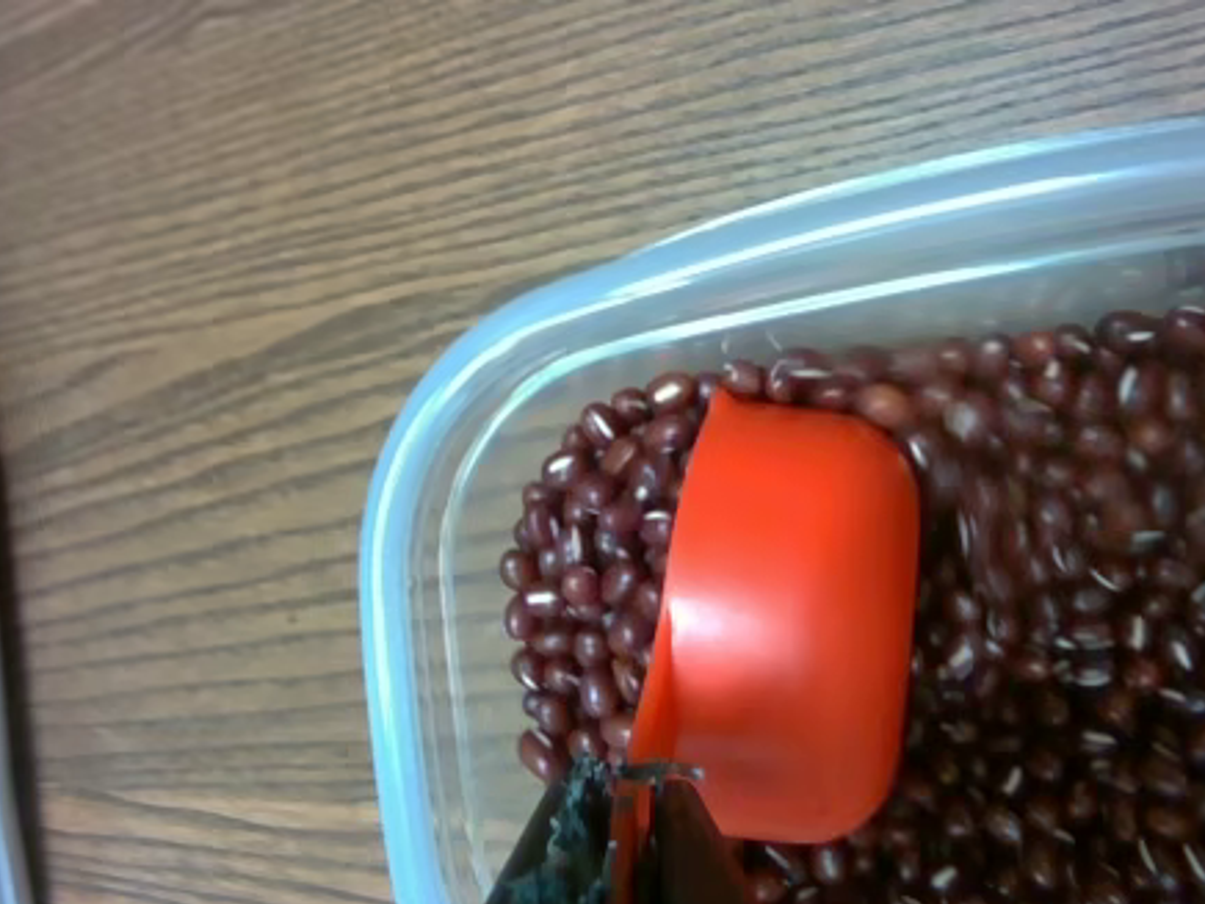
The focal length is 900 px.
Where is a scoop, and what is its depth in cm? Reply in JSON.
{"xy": [775, 681], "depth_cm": 11.7}
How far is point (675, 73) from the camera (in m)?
0.18
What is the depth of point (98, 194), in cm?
24.3
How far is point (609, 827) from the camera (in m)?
0.08
